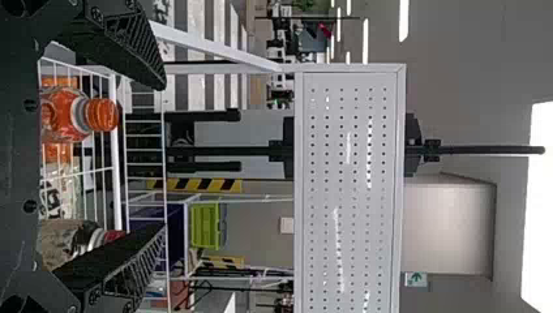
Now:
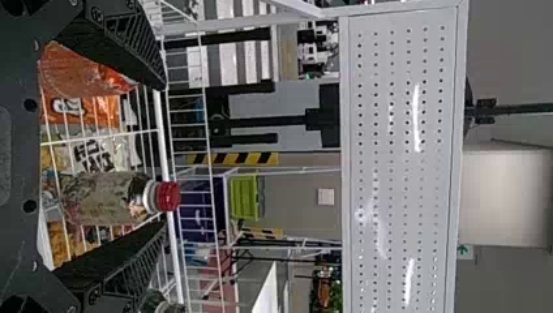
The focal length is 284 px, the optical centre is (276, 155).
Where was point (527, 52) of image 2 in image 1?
[467, 97]
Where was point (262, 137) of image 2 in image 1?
[226, 165]
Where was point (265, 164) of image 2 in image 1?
[228, 192]
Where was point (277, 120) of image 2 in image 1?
[240, 150]
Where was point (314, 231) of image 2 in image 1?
[276, 260]
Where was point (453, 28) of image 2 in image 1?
[393, 90]
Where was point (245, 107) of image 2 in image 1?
[210, 133]
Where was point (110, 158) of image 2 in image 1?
[57, 195]
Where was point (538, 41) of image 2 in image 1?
[475, 88]
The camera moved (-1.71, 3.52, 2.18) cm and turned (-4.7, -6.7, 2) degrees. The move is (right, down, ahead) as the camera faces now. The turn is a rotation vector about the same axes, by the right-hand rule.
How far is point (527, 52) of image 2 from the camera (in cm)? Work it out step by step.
Match in image 1: (467, 97)
Lens distortion: small
With the camera's turn undone = (467, 97) rotated by (4.7, 6.7, -2) degrees = (522, 57)
Disparity in x = 522 - 527 = -5 px, too small to triangulate
Depth by eye ≈ 215.3 cm
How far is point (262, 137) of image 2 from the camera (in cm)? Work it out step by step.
Match in image 1: (226, 165)
Lens distortion: small
With the camera's turn undone = (226, 165) rotated by (4.7, 6.7, -2) degrees = (260, 143)
Disparity in y = 143 - 137 = 6 px, too small to triangulate
Depth by eye ≈ 174.1 cm
